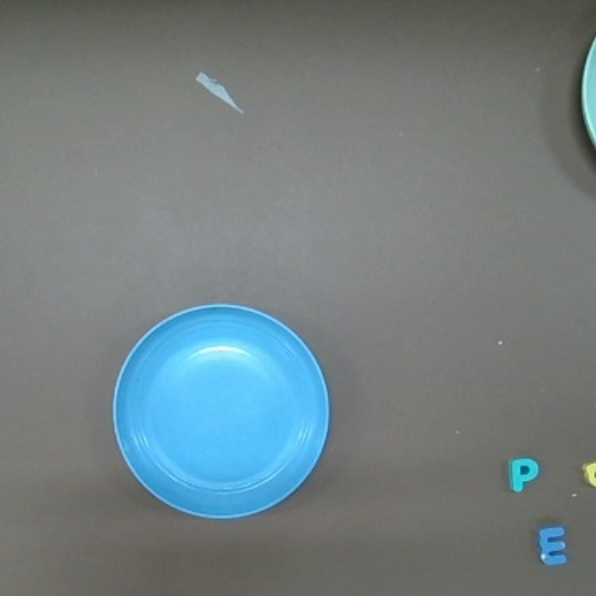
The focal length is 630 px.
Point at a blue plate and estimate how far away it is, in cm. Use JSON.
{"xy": [220, 394], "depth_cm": 59.0}
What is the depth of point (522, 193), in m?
0.580
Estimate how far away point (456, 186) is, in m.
0.580
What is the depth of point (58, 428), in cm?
60.1
